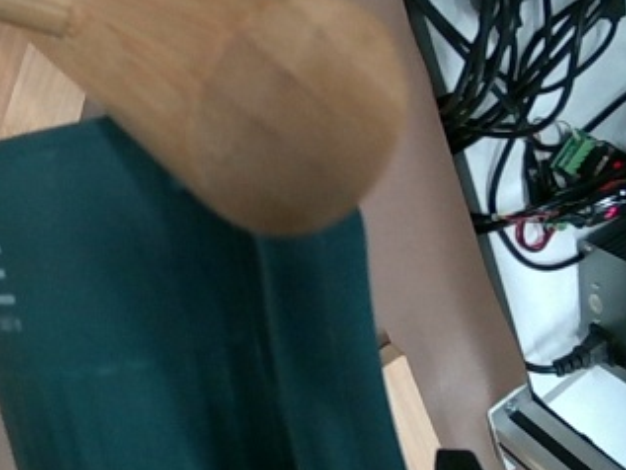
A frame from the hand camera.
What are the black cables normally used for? They are normally used to carry power or signals between devices.
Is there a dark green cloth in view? Yes, a dark green cloth is in view.
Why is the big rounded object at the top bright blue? It isn't blue; it's wood-brown.
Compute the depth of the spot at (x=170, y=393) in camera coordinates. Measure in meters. 0.122 m
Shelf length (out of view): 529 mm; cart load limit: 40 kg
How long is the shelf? 529 mm
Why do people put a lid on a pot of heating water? A lid traps heat, so the water boils sooner.
